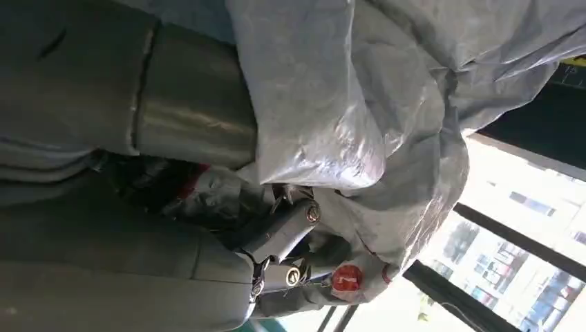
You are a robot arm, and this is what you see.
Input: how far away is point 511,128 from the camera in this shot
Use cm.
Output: 20.6
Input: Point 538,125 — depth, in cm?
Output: 19.8
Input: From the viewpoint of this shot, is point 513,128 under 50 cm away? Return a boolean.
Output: true
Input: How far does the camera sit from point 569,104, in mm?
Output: 191
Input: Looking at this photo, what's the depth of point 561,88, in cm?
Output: 19.6
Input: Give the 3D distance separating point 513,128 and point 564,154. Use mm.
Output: 33
